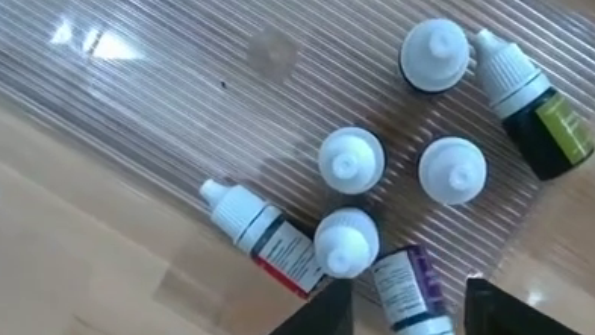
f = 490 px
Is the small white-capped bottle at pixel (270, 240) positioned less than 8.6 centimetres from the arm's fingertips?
Yep.

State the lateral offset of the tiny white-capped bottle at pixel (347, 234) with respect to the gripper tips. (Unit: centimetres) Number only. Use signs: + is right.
-1.5

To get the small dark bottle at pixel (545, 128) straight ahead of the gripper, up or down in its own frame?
up

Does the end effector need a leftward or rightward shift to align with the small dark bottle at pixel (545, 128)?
right

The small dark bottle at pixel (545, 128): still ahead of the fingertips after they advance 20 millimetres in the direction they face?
Yep.

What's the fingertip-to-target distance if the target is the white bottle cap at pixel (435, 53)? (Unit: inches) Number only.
2.4

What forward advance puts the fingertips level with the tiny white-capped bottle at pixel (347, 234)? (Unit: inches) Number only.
1.2

